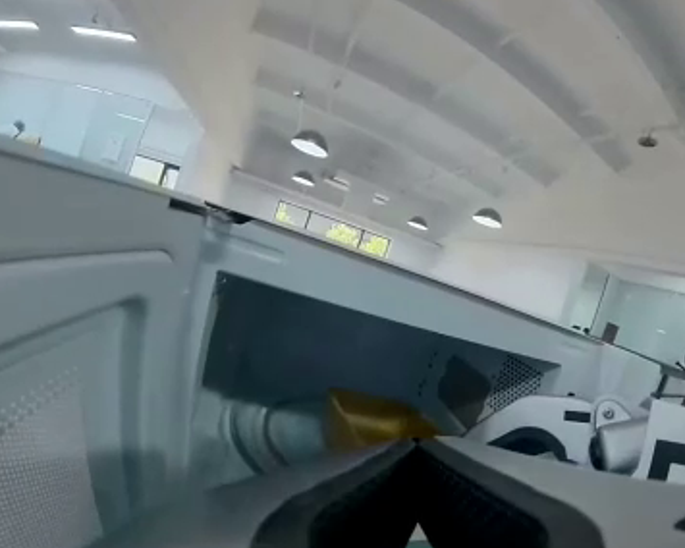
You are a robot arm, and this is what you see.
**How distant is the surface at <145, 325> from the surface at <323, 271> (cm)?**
9.3 centimeters.

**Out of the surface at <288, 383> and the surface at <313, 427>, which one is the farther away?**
The surface at <288, 383>.

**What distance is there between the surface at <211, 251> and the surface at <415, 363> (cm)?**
37.9 centimeters.

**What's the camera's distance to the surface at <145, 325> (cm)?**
11.4 centimeters.

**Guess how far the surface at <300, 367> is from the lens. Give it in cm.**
43.2 centimeters.

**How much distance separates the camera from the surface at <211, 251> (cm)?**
16.1 centimeters.

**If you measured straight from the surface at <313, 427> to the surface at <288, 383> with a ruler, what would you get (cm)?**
10.0 centimeters.

